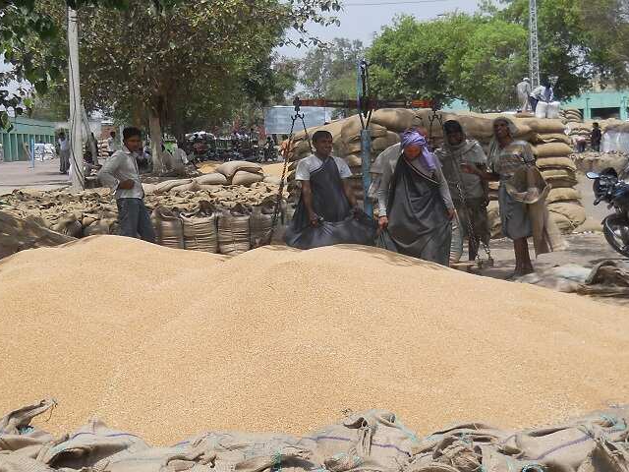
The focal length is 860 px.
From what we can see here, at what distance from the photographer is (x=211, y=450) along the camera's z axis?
2.63 meters

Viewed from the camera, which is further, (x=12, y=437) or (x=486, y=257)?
(x=486, y=257)

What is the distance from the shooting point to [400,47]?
45441mm

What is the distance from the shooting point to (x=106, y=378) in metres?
3.47

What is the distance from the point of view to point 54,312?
3.92m

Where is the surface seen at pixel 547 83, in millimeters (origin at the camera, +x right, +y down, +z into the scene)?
(4293, -2814, 16104)

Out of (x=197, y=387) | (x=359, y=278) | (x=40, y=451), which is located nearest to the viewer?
(x=40, y=451)

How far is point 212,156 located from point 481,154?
2277 centimetres

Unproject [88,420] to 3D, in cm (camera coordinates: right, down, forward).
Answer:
(-84, 69, 319)

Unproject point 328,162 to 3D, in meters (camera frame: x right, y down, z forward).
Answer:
(0.09, -0.49, 5.79)

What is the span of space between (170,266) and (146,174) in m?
15.8

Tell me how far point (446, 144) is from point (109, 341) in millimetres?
3734

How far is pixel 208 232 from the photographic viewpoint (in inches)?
311

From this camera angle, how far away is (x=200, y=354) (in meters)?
3.53

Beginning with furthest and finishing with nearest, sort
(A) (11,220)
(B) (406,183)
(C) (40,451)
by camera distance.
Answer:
(A) (11,220)
(B) (406,183)
(C) (40,451)

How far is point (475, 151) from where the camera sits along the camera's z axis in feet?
21.7

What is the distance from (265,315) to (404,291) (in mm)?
720

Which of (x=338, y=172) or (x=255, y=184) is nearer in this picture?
(x=338, y=172)

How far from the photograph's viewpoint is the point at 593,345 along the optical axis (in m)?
3.88

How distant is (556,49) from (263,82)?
11871 millimetres

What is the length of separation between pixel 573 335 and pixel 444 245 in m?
1.89

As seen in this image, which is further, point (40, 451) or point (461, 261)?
point (461, 261)

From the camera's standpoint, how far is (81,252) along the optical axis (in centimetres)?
484
